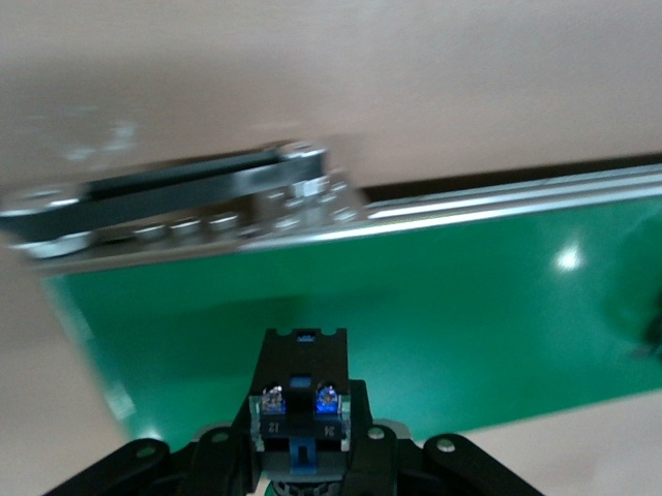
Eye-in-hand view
Of the spot at (169, 472) and the spot at (554, 86), the one in front from the camera's view is the spot at (169, 472).
From where the picture was taken, the spot at (374, 48) is about 19.7 cm away.
In this photo, of the spot at (40, 341) and the spot at (337, 65), the one closer to the camera is the spot at (337, 65).
From the lens, the spot at (509, 348) is about 21.7 cm away.
